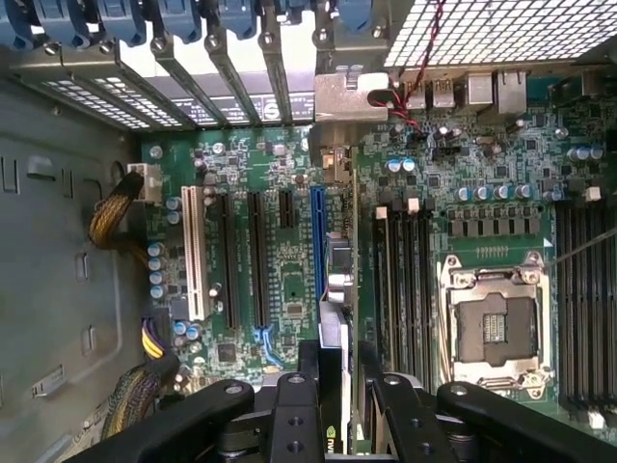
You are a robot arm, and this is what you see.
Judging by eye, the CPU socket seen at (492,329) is 25.5 centimeters from the camera.
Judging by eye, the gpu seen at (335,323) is 15.9 centimeters from the camera.
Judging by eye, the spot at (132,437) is 8.4 centimeters from the camera.
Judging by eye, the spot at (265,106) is 21.2 centimeters from the camera.
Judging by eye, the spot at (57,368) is 17.2 centimeters from the camera.
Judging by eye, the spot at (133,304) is 24.2 centimeters from the camera.
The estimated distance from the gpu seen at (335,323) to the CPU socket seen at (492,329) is 15.1 centimeters.
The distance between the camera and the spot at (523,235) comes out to 25.3 centimeters.
